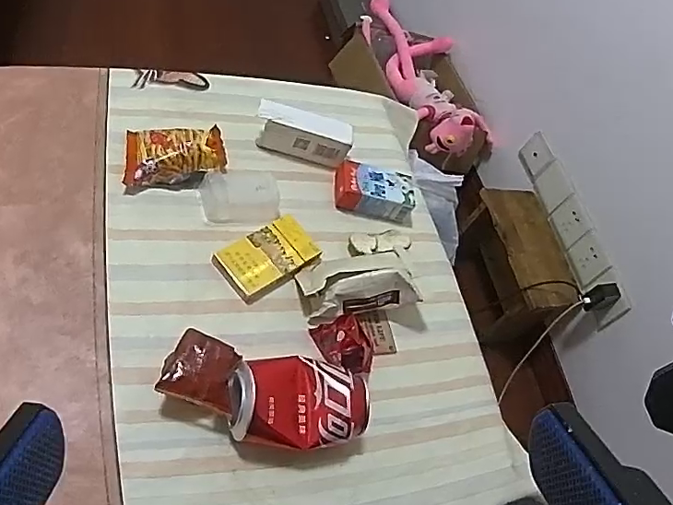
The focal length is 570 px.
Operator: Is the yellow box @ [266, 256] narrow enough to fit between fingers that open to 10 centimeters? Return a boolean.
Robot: true
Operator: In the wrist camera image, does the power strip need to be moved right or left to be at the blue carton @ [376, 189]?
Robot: left
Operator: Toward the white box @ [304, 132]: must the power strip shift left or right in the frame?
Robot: left
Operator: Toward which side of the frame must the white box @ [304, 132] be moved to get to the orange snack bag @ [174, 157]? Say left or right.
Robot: left
